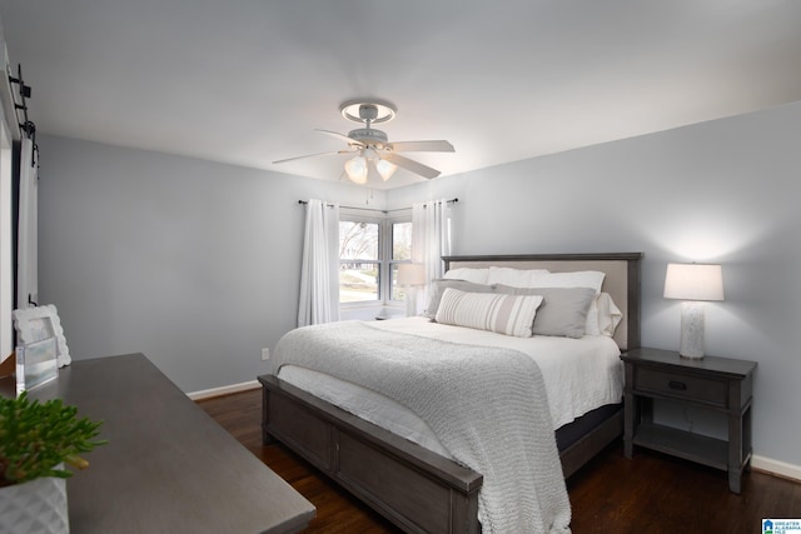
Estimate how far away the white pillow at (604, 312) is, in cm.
309.8
